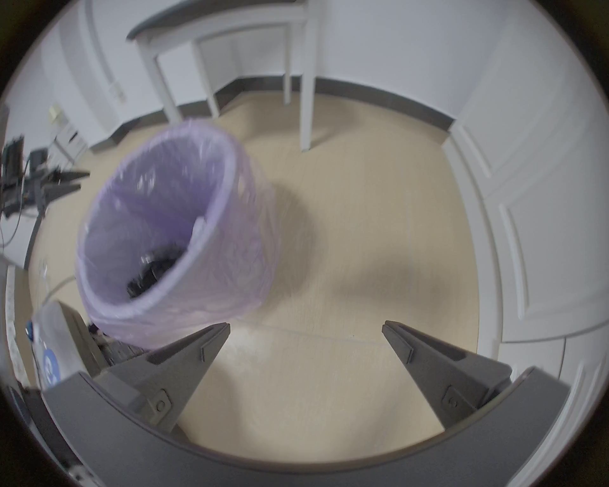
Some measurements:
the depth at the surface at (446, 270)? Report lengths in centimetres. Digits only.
34.2
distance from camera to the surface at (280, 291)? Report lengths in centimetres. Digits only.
32.5
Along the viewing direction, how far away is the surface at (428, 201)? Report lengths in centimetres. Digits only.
41.8
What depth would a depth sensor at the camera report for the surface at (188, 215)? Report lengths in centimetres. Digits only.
25.6
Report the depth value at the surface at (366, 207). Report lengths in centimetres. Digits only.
40.1
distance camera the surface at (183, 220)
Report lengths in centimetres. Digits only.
25.3
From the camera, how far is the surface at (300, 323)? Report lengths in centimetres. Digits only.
30.2
